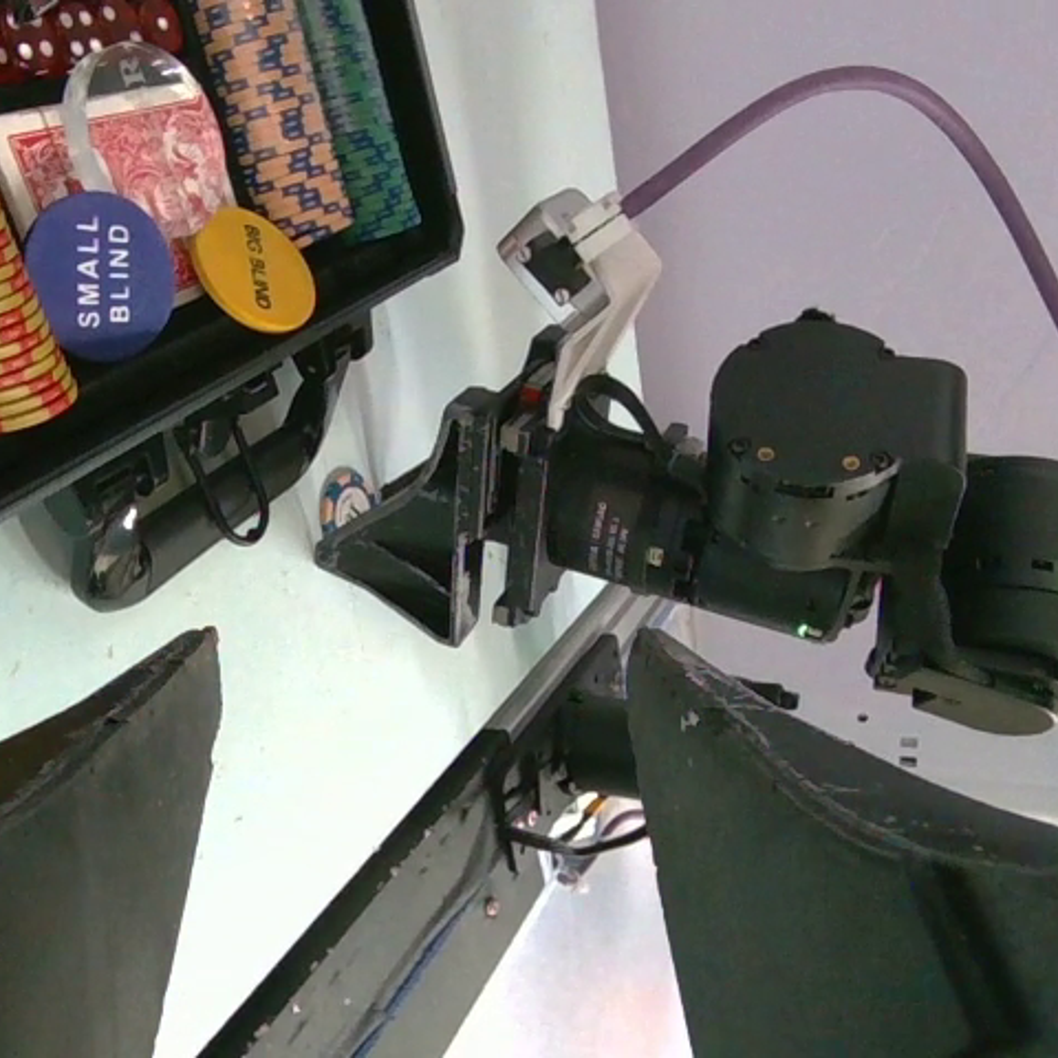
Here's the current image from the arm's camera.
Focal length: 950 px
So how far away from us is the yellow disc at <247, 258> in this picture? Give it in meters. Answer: 0.320 meters
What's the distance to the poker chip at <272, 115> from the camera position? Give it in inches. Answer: 12.9 inches
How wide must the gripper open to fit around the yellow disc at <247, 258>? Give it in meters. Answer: 0.044 meters
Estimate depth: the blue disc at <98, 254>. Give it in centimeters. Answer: 26.9 centimeters
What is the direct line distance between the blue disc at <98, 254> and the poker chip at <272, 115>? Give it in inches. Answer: 3.8 inches
